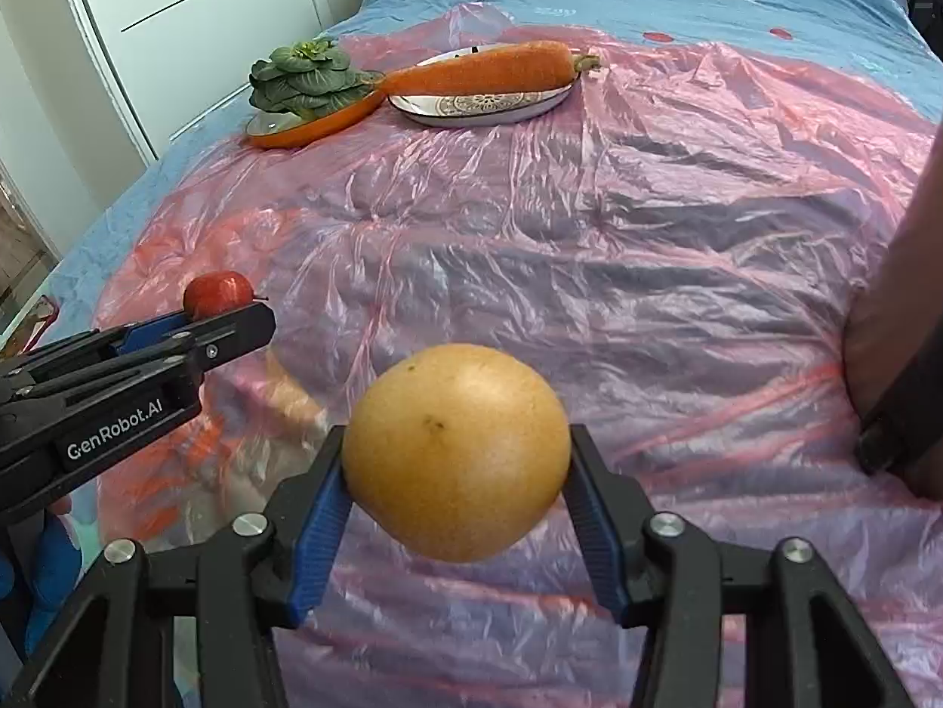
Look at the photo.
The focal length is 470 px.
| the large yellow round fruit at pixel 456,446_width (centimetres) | 4.7 |
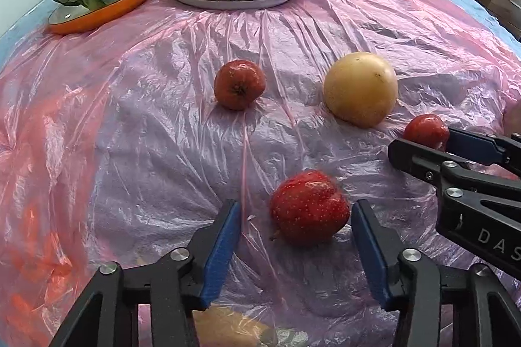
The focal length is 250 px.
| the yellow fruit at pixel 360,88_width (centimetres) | 4.9 |
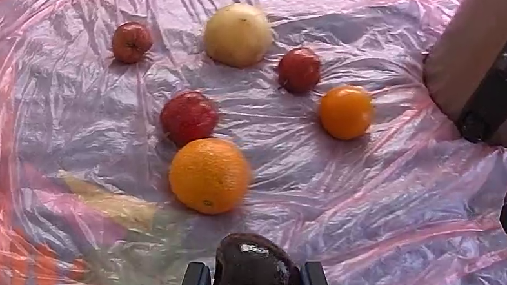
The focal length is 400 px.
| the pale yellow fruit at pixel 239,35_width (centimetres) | 5.3 |
